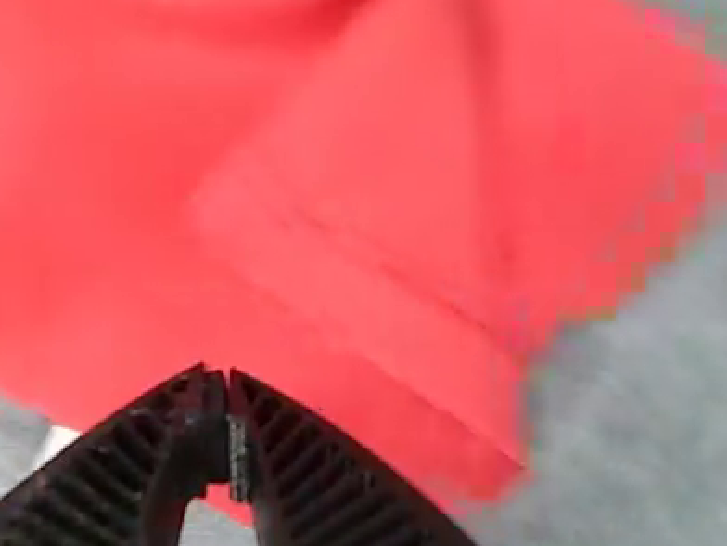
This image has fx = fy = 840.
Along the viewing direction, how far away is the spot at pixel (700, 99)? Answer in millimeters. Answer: 190 millimeters
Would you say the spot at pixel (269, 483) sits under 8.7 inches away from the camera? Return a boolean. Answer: true
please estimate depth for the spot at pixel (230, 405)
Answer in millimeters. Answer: 127 millimeters
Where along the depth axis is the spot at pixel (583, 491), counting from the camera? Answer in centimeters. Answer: 22.9 centimeters
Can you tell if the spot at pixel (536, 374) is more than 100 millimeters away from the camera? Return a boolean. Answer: true
